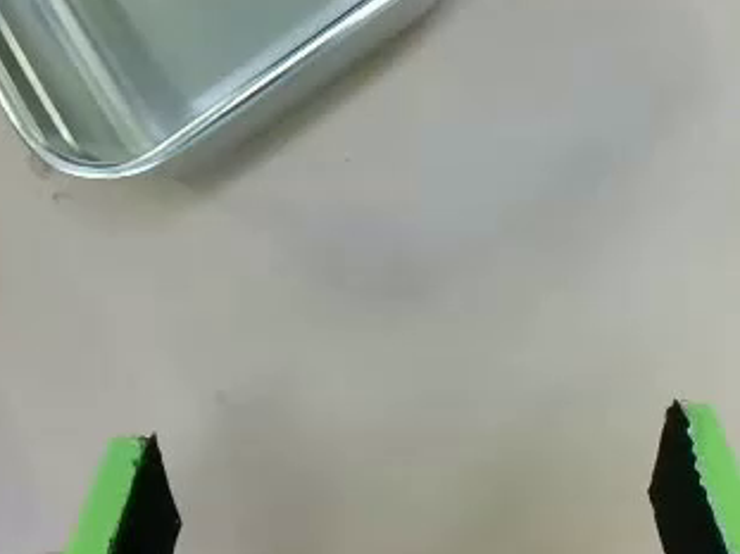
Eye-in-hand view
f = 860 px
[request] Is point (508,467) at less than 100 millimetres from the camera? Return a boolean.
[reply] False
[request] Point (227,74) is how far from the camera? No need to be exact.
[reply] Around 25 centimetres.
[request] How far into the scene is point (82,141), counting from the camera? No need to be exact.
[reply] Around 24 centimetres.
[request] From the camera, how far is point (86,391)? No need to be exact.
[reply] 25 centimetres from the camera.
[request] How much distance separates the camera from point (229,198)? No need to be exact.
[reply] The camera is 25 centimetres from point (229,198).
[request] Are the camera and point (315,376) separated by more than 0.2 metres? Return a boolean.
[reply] True
